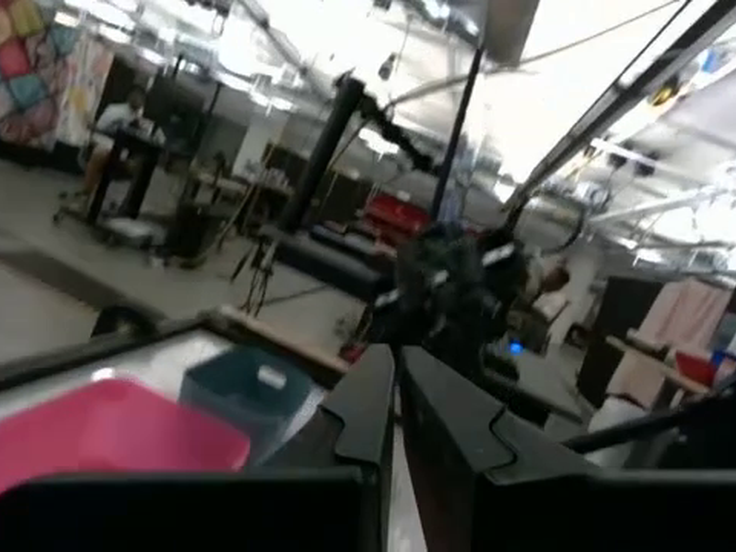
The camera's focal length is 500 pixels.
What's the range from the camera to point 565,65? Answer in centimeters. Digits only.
352

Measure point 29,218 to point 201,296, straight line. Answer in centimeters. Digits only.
154

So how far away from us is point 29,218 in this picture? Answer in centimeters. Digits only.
382

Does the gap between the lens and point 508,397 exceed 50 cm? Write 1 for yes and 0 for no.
1

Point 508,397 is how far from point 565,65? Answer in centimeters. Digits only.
325

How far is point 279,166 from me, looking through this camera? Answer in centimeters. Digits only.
502

